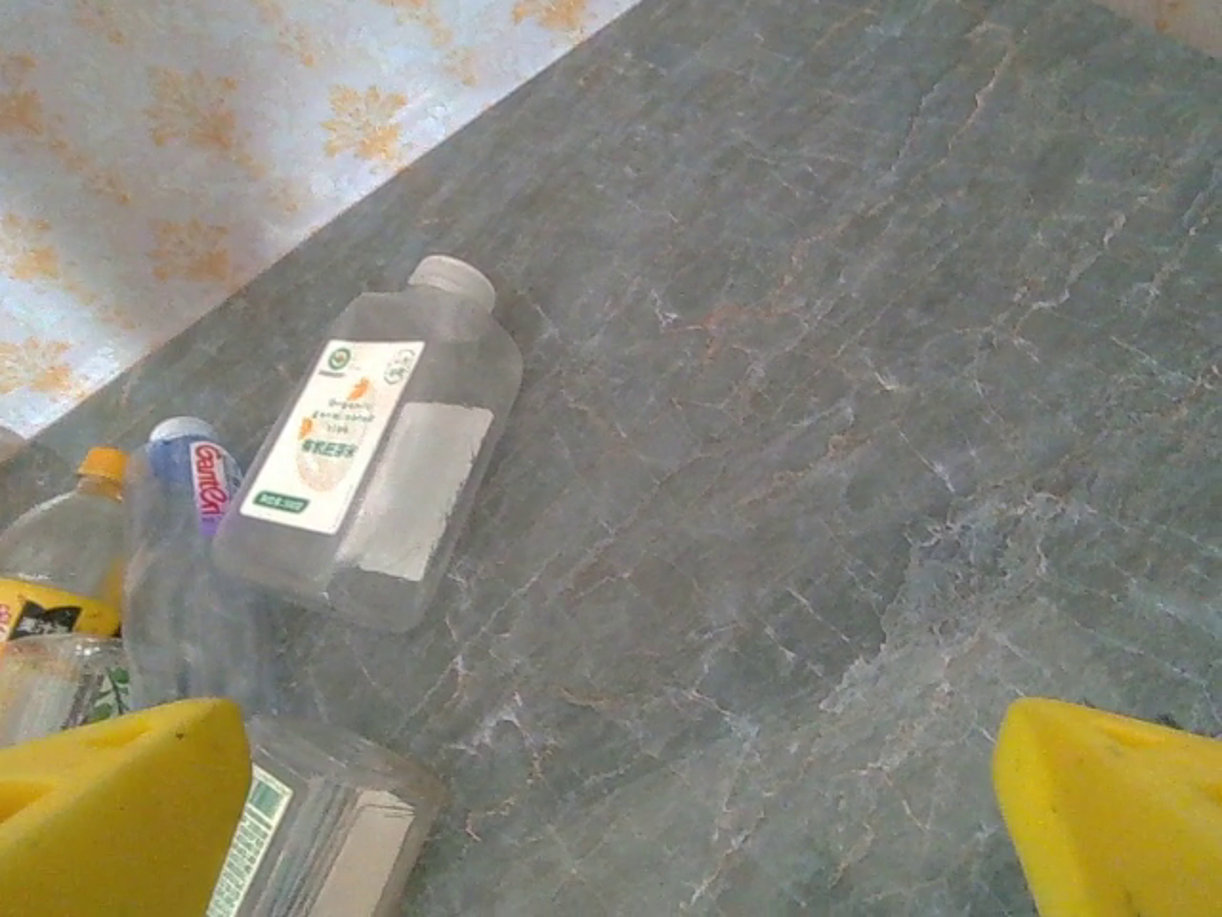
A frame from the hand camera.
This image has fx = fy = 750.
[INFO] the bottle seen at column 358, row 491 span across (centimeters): 9
